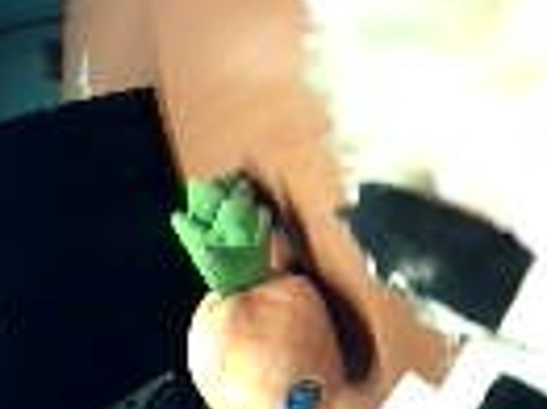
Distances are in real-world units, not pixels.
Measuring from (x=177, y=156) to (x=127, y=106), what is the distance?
69mm

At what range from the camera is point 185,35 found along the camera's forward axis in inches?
9.16

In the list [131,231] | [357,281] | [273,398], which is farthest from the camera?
[131,231]

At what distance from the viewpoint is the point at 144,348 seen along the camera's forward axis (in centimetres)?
29.4

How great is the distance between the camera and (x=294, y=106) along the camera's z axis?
156mm

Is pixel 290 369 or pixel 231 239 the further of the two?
pixel 231 239

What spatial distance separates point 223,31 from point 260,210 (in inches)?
4.54

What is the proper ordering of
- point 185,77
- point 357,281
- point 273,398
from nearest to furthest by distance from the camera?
point 273,398
point 357,281
point 185,77

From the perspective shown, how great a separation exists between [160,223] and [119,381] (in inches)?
6.15

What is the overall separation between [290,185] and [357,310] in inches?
3.10

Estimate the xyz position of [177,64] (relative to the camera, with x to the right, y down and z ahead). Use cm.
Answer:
(-8.3, -11.2, 25.5)

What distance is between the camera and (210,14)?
0.648ft

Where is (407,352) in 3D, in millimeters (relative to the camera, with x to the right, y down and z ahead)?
(65, 78, 143)

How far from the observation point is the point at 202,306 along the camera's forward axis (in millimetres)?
168

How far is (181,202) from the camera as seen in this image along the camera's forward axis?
1.065ft

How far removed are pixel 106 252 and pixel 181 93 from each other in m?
0.15

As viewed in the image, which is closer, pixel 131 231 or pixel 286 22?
pixel 286 22

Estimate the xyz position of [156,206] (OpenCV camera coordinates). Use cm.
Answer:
(-11.3, 0.1, 31.1)

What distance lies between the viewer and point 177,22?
240 millimetres

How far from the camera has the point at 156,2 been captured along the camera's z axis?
0.882 feet

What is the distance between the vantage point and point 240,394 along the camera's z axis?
0.435 ft

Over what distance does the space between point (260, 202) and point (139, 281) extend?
0.548 feet

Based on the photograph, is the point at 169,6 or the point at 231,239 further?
the point at 169,6
